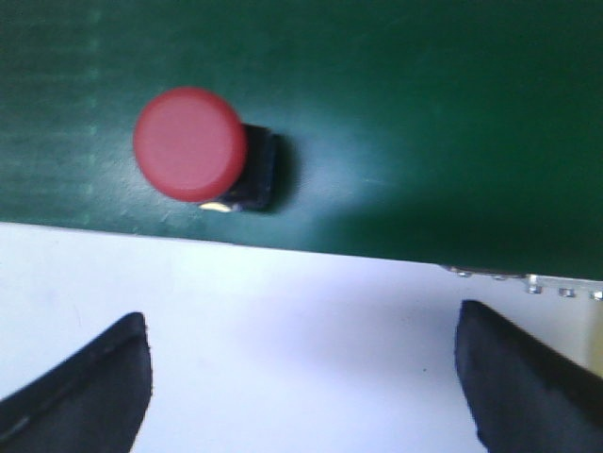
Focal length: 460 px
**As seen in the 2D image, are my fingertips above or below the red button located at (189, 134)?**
below

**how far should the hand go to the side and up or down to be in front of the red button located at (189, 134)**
38 millimeters left, 43 millimeters up

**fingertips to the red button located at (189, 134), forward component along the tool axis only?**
50 millimeters

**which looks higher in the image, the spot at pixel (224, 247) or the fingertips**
the spot at pixel (224, 247)

